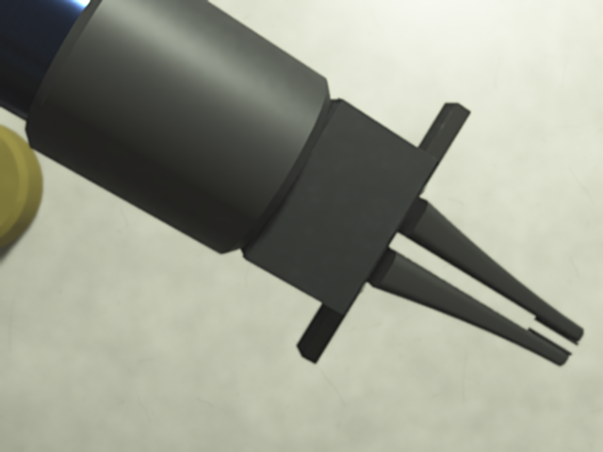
- If you measured from the camera, would the point at <170, 318> or the point at <342, 143> be closer?
a) the point at <170, 318>
b) the point at <342, 143>
- b
- what is distance of the point at <308, 298> to the camera
a) 103.0 cm
b) 47.7 cm
c) 70.1 cm
- b
- Determine whether the point at <10, 433> is located at a distance greater than 19 cm from the camera.
a) No
b) Yes
- b
- depth from camera for the point at <147, 217>
a) 47.7 cm
b) 128.5 cm
c) 78.3 cm
- a
- Determine whether the point at <302, 297> is located at a distance greater than 23 cm from the camera.
a) No
b) Yes
- b
- Please estimate how far the point at <147, 217> lies from the point at <308, 298>.
a) 11.7 cm
b) 5.0 cm
c) 3.3 cm
d) 7.6 cm
- a
- What's the distance to the point at <402, 333> from the camera position?
a) 47.7 cm
b) 68.2 cm
- a
